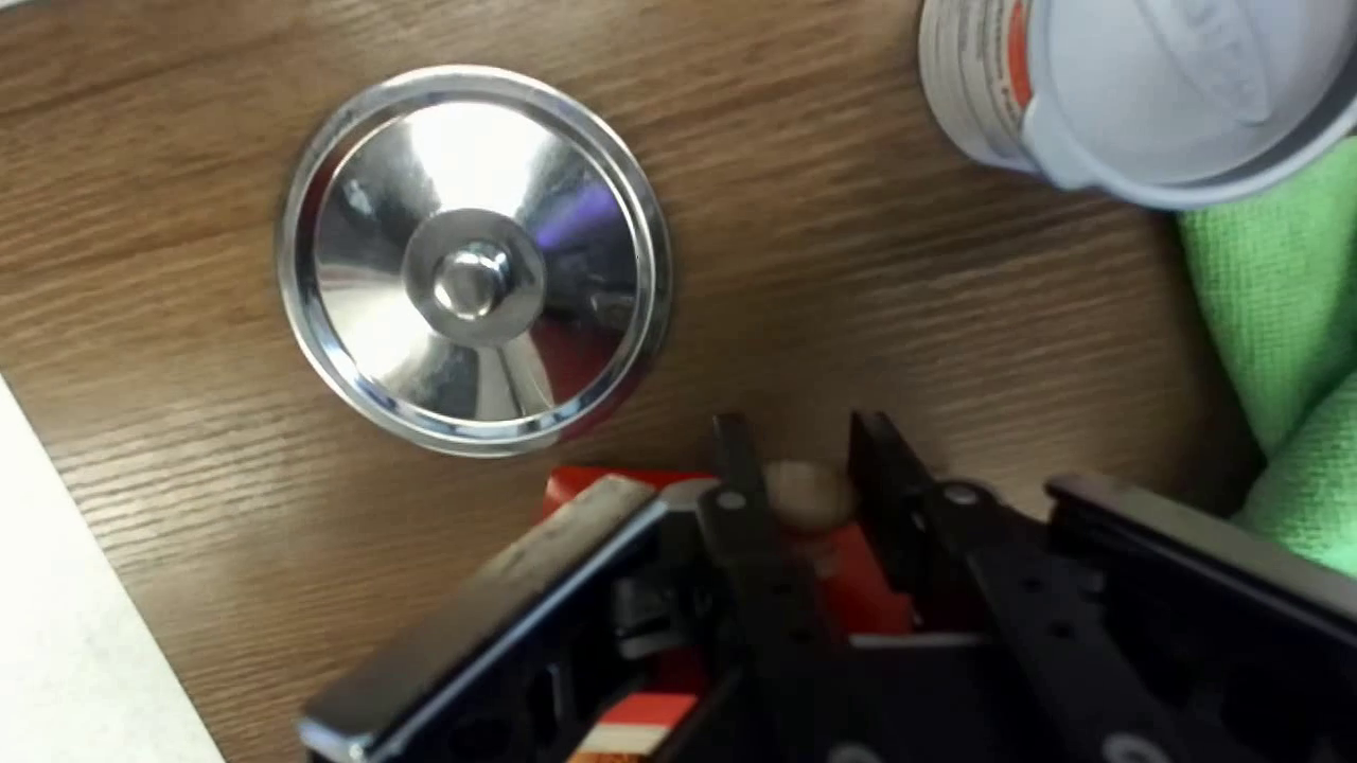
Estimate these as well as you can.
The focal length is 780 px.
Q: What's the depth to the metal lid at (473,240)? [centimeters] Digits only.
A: 20.2
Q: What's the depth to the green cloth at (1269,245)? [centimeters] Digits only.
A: 17.9
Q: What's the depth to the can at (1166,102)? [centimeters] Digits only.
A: 13.2
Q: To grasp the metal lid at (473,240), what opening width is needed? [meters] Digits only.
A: 0.102
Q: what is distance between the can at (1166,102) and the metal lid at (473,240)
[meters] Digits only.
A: 0.153
